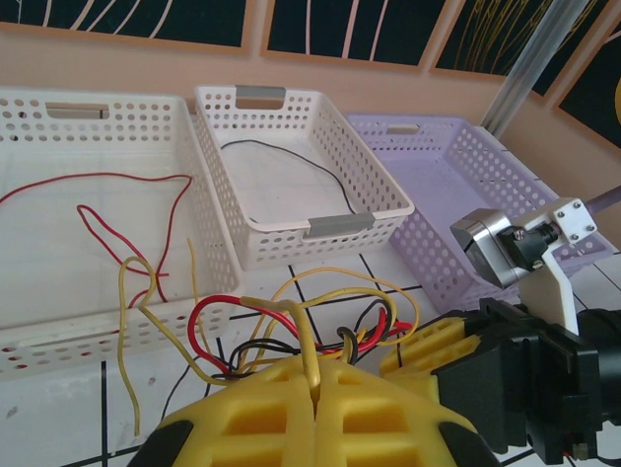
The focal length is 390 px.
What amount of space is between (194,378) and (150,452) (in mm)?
311

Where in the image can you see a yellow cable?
(307, 339)

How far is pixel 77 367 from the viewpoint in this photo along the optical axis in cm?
32.2

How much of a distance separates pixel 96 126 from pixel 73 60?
0.124 meters

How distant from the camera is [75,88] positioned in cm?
56.0

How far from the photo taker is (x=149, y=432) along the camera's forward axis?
302 millimetres

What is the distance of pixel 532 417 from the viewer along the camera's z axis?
204mm

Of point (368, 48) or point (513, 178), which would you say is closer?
point (513, 178)

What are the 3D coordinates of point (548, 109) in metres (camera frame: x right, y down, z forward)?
(0.504, -0.263, 0.825)

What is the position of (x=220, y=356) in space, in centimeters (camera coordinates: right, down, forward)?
(-8.4, 11.5, 36.2)

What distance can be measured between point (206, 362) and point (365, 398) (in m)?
0.314

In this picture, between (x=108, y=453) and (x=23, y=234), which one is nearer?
(x=108, y=453)

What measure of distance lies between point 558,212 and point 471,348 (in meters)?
0.085

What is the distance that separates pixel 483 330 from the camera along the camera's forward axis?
22.5 cm

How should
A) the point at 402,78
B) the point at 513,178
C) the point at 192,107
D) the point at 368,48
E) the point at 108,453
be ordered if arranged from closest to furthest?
the point at 108,453 < the point at 192,107 < the point at 513,178 < the point at 368,48 < the point at 402,78

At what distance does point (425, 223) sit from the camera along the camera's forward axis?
463mm

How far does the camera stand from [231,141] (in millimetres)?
608

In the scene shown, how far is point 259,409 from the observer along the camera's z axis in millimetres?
72
